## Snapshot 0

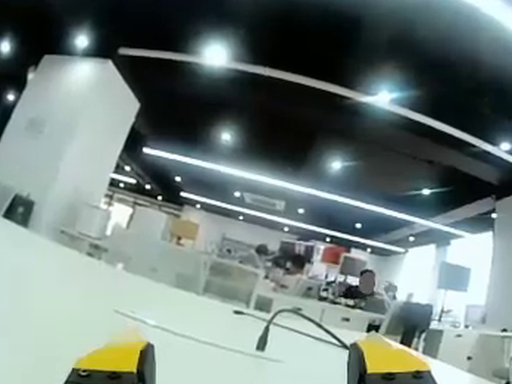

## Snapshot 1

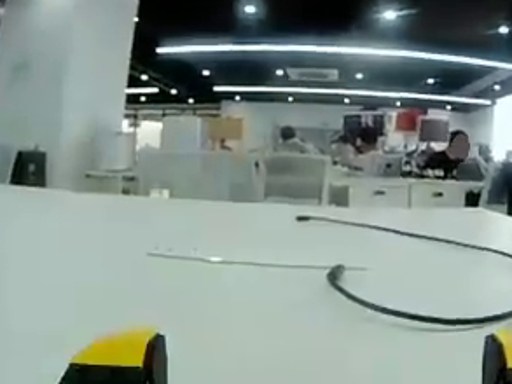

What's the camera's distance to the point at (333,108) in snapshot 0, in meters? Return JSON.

{"value_m": 3.36}

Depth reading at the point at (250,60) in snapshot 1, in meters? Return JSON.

{"value_m": 5.16}

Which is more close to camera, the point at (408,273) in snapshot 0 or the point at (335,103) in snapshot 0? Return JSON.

{"value": "point at (335,103) in snapshot 0"}

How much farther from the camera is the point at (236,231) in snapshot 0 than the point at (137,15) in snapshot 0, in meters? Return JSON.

{"value_m": 2.98}

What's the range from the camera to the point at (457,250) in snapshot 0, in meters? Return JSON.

{"value_m": 5.46}

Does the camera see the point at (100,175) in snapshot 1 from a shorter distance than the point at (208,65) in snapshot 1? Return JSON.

{"value": true}

